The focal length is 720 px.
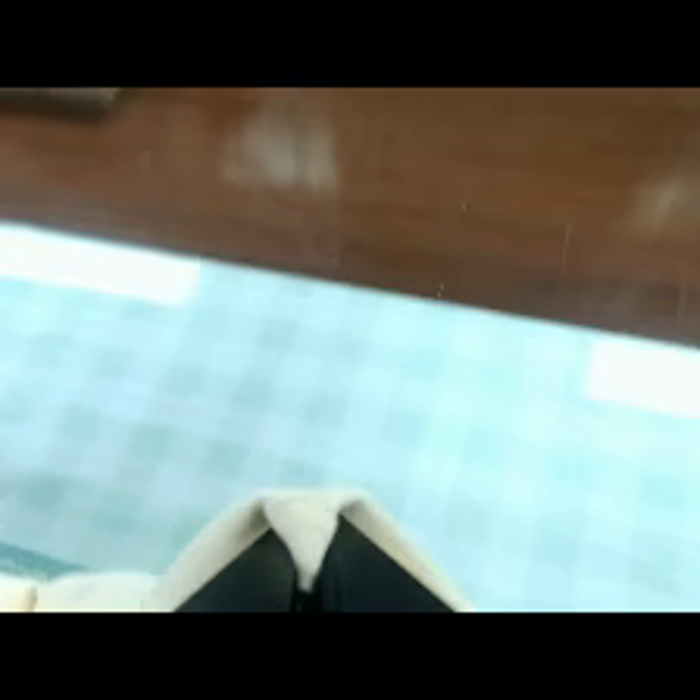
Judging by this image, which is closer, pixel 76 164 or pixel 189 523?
pixel 189 523

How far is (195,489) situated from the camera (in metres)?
0.682

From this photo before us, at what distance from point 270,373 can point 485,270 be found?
26.4 centimetres

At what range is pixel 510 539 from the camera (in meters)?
0.624

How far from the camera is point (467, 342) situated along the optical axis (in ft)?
2.410

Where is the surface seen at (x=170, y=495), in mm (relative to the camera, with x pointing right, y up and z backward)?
(-127, -101, -682)

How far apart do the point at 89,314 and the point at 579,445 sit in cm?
53.3

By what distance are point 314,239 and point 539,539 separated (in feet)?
1.372

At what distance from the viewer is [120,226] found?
872 millimetres

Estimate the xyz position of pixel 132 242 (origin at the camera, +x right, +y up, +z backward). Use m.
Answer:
(-0.204, 0.176, -0.854)

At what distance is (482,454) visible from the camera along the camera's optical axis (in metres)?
0.668

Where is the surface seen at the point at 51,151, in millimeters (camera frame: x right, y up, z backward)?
(-337, 317, -957)

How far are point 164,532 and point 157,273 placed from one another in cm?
31.2

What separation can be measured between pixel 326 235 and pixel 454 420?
0.281 metres

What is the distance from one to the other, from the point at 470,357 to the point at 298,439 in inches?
7.61

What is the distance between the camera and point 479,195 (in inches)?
33.20

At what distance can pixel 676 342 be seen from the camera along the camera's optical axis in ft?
2.334

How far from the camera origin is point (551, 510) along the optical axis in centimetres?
63.3

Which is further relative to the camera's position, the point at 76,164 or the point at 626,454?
the point at 76,164

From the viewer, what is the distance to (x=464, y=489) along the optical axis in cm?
65.1
